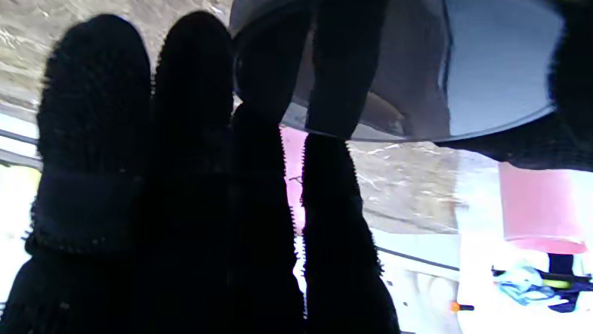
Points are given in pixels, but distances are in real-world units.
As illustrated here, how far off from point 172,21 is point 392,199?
0.465 metres

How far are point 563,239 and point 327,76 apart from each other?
0.335 metres

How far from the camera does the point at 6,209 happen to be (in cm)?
43.4

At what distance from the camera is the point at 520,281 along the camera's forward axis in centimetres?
151.7

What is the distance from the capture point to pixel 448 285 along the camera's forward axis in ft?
3.138

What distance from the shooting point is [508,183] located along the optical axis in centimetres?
36.5

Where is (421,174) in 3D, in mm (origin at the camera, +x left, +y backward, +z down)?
(-144, -497, 7)

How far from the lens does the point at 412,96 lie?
10.5cm

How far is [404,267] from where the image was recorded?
2.861ft

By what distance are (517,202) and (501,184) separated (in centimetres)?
2.2

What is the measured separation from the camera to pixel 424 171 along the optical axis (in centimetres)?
48.3

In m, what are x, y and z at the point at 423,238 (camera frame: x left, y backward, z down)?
(-0.271, -0.936, 0.150)

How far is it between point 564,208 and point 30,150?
1.780 feet

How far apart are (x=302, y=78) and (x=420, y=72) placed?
0.027m

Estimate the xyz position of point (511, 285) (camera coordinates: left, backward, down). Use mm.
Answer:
(-715, -1484, 389)

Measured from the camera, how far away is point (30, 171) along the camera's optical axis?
46.1 cm

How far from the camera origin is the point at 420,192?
57.6 centimetres

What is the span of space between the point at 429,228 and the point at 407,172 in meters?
0.397
